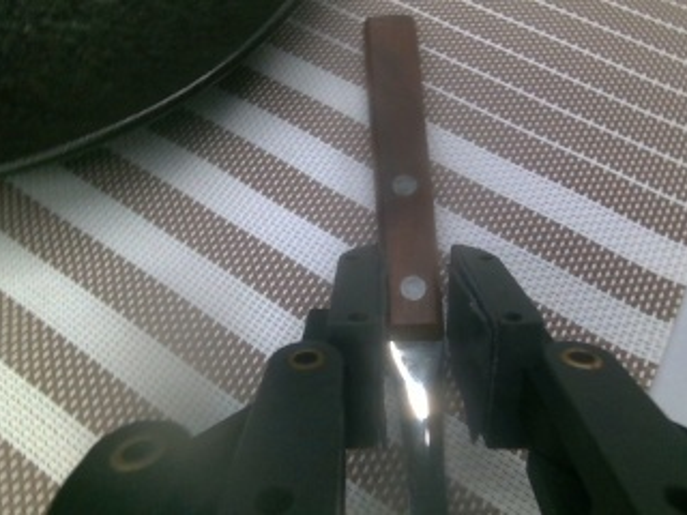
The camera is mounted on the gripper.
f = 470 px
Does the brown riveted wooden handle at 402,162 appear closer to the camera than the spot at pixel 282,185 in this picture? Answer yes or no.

yes

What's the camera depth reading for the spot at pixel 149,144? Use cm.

13.4

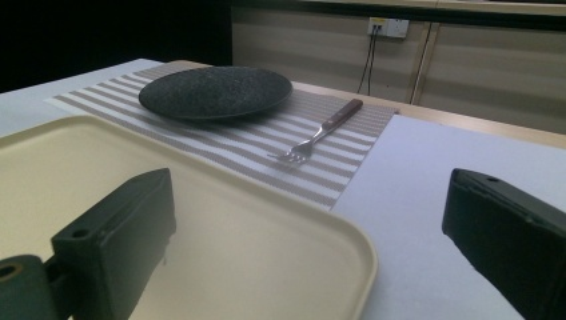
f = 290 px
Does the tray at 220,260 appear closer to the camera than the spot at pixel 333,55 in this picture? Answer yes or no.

yes

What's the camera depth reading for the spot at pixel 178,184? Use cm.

25.2

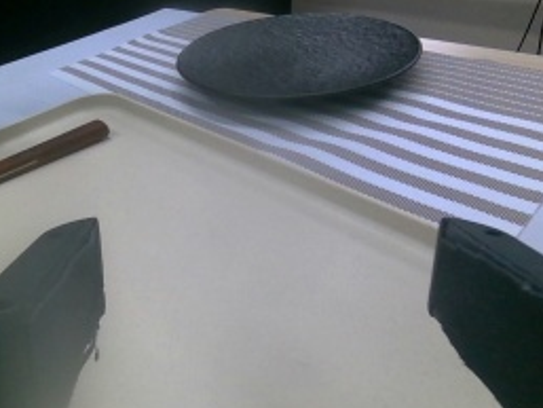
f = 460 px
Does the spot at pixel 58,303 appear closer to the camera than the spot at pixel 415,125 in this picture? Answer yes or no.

yes

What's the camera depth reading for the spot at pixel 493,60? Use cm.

46.0

